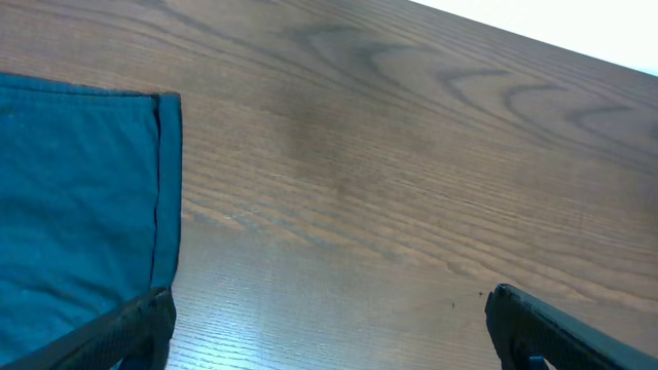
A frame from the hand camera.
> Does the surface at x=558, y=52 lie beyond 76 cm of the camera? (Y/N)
N
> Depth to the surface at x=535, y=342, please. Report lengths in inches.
3
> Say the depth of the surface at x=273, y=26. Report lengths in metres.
0.42
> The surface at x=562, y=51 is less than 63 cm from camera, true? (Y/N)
Y
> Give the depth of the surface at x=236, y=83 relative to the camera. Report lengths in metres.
0.40
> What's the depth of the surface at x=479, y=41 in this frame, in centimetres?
46
